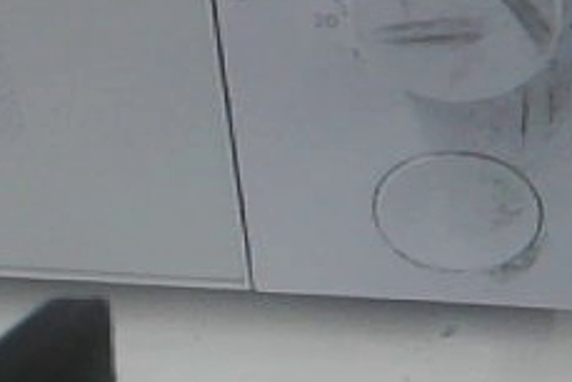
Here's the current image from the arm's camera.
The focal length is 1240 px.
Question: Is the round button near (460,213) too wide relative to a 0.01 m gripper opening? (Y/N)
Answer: Y

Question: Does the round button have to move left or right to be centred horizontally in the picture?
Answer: left

